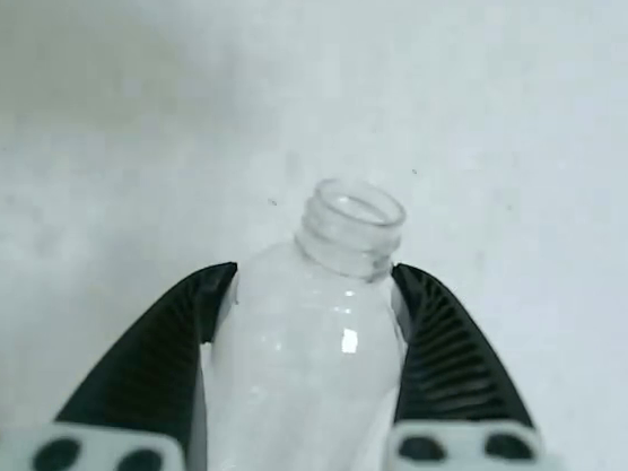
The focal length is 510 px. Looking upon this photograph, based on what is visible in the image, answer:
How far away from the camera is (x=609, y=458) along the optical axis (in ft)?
0.794

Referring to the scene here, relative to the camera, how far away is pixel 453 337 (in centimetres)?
10.5

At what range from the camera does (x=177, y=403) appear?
0.294 feet

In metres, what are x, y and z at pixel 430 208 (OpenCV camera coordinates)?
(0.047, -0.011, 0.203)

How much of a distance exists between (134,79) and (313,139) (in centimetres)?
6.6

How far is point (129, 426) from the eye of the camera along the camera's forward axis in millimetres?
81

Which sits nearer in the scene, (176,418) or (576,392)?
(176,418)

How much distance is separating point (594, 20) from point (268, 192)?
0.474ft

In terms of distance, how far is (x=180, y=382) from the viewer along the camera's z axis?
94 millimetres

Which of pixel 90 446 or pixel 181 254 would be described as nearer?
pixel 90 446

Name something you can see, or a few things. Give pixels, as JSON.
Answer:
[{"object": "uncapped bottle", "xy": [321, 338]}]

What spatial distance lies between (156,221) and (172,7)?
0.075 m

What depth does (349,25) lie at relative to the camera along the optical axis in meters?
0.182

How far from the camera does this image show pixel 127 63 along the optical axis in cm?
17.5

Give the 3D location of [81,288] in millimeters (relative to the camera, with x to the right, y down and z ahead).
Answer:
(-86, 20, 189)

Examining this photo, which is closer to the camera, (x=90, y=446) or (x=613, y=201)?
(x=90, y=446)

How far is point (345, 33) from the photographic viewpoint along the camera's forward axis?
183mm
